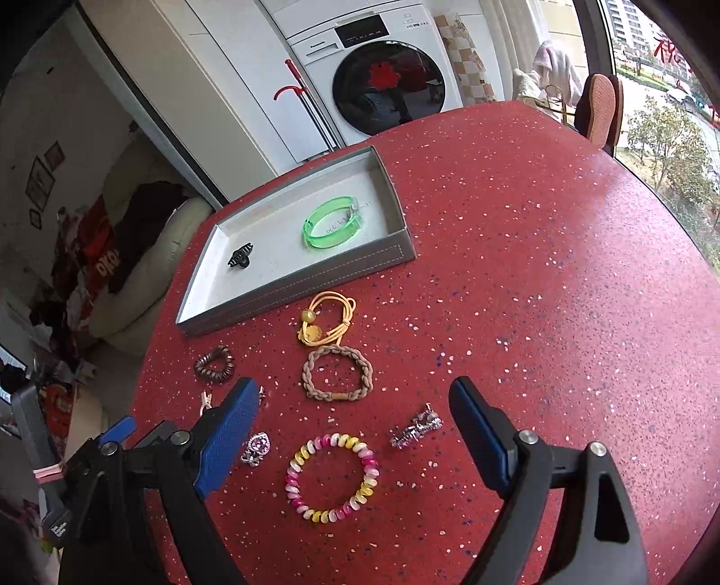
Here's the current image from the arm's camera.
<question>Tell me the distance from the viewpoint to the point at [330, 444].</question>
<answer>7.1 inches</answer>
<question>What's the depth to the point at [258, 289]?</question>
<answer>10.0 inches</answer>
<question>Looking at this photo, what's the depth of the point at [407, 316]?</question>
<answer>8.5 inches</answer>
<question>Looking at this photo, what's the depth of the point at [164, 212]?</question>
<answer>41.0 inches</answer>
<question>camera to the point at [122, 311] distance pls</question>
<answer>38.9 inches</answer>
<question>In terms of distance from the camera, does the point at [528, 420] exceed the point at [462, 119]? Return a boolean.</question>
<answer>False</answer>
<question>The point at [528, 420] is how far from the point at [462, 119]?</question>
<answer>18.4 inches</answer>
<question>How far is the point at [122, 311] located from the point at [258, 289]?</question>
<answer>49.2 inches</answer>
